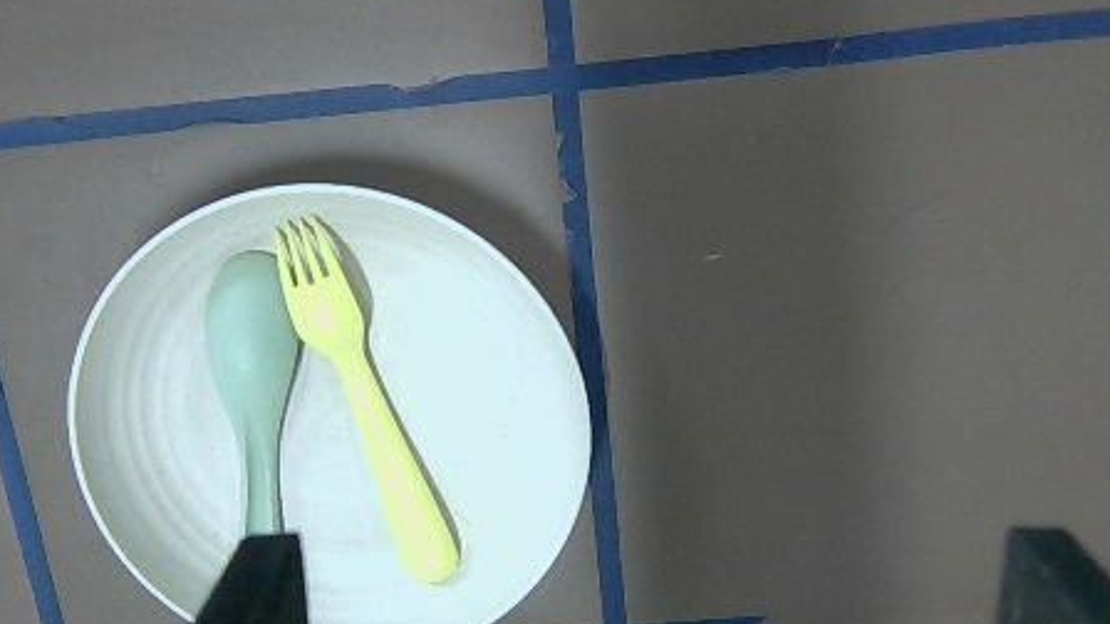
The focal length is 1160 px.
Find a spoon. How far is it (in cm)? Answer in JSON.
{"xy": [249, 372], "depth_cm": 43.9}
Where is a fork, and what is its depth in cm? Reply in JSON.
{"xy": [367, 407], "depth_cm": 45.0}
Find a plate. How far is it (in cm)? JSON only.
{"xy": [501, 407], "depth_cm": 46.3}
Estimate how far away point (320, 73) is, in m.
0.429
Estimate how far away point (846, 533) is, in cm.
48.0
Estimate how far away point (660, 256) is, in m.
0.447
